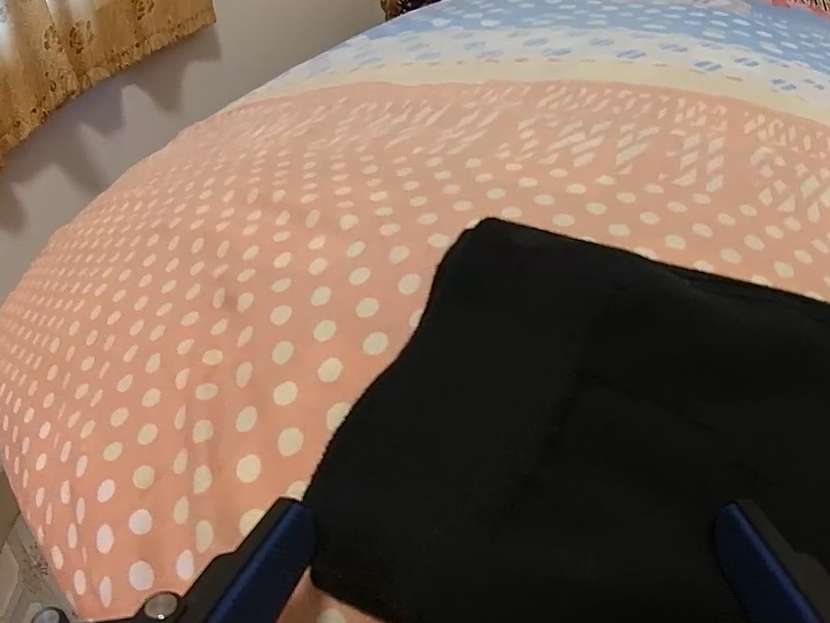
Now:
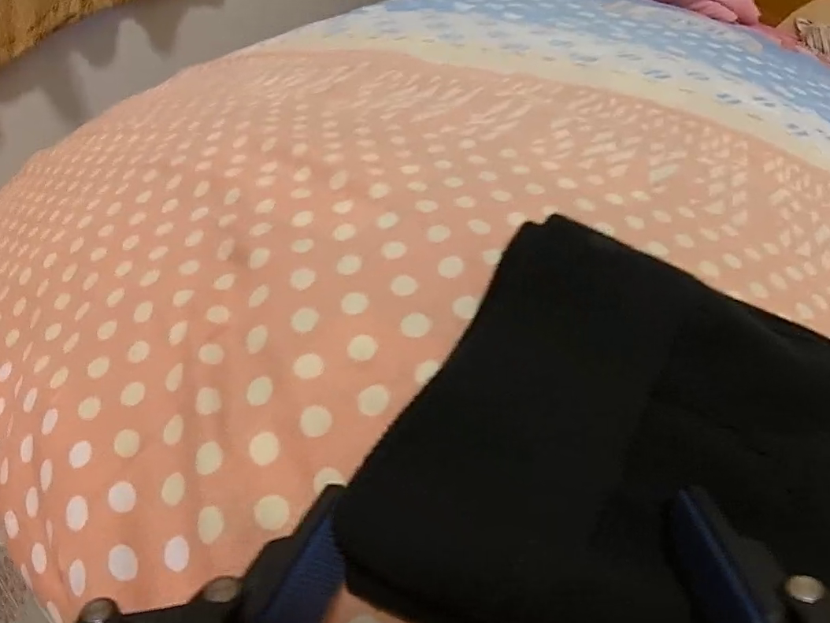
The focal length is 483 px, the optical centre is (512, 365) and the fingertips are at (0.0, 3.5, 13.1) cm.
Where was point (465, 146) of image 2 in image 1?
[432, 163]
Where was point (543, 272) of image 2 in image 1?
[472, 277]
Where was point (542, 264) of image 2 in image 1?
[471, 268]
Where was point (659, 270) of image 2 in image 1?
[590, 254]
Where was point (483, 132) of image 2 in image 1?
[450, 147]
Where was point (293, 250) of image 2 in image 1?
[273, 290]
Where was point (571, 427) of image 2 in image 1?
[496, 425]
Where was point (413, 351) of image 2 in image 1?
[372, 367]
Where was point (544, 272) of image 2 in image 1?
[473, 276]
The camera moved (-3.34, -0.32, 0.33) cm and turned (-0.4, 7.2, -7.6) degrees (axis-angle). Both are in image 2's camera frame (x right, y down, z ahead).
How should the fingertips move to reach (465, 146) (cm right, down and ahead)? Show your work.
Same point in image 1: (432, 163)
Lens distortion: significant, but it mostly cancels in the depth
With the camera's turn undone = (432, 163) rotated by (0.4, -7.2, 7.6) degrees = (397, 141)
Parallax in x = 397 - 465 = -68 px
Pixels from centre = 397 - 512 = -115 px
Depth = (focal length * move right - pixels from centre * move ahead) / parallax = (483 * (-3.34) - (-115) * 0.33) / (-68) = (-1613.22 - (-37.95)) / (-68) = -1575.27 / (-68) = 23.2 cm
Right of the camera: about -2.5 cm
Down from the camera: about -11.3 cm
From the fingertips = (right, down, depth) - fingertips = (-2.5, -11.3, 23.2) - (0.0, 3.5, 13.1) = (-2.5, -14.8, 10.1) cm
Would closing now pinch that exact spot? no
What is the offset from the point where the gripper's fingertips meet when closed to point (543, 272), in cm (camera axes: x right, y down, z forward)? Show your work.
Same point in image 1: (472, 277)
Lens distortion: small
With the camera's turn undone = (472, 277) rotated by (0.4, -7.2, 7.6) degrees = (423, 263)
Parallax in x = 423 - 543 = -120 px
Pixels from centre = 423 - 512 = -89 px
Depth = (focal length * move right - pixels from centre * move ahead) / parallax = (483 * (-3.34) - (-89) * 0.33) / (-120) = (-1613.22 - (-29.37)) / (-120) = -1583.85 / (-120) = 13.2 cm
Right of the camera = (x - centre x) * depth / focal length = (543 - 512) * 13.2 / 483 = 0.8 cm
Down from the camera = (y - centre y) * depth / focal length = (272 - 365) * 13.2 / 483 = -2.5 cm
From the fingertips = (right, down, depth) - fingertips = (0.8, -2.5, 13.2) - (0.0, 3.5, 13.1) = (0.8, -6.0, 0.1) cm
Would closing now pinch that exact spot? no
